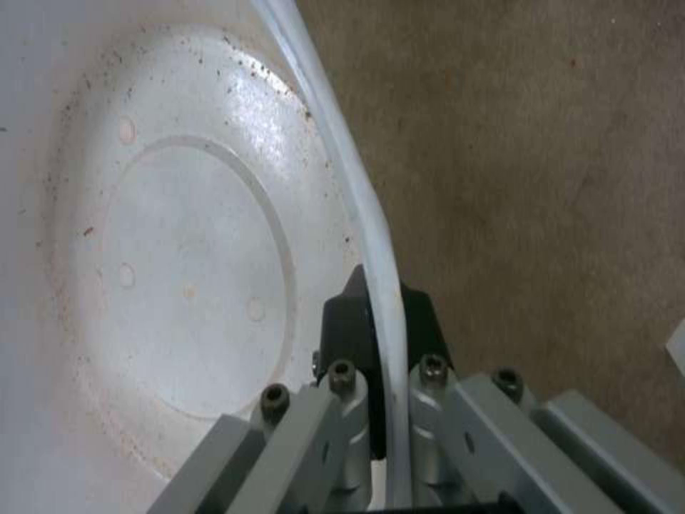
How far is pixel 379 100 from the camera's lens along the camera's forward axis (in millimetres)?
684

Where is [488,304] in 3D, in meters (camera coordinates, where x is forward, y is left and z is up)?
(0.697, -0.296, -0.069)

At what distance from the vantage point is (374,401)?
98 millimetres

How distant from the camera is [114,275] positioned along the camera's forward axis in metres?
0.196

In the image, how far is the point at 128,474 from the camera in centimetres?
20.2

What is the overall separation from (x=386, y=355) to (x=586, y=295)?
0.689 meters

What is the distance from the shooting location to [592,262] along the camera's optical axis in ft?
2.009

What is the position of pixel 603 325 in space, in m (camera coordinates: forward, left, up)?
(0.629, -0.480, -0.091)

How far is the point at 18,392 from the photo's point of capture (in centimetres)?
18.7

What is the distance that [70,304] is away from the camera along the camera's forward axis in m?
0.199

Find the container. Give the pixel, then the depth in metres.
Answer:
(185, 271), 0.188 metres

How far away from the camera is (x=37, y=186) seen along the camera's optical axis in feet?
0.605

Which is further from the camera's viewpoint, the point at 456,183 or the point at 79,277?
the point at 456,183

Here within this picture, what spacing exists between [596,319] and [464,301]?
0.233 m

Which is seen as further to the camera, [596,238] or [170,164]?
[596,238]

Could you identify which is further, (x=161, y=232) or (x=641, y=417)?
(x=641, y=417)

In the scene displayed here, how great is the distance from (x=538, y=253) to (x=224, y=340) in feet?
2.051

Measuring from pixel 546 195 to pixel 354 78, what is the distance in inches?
15.56
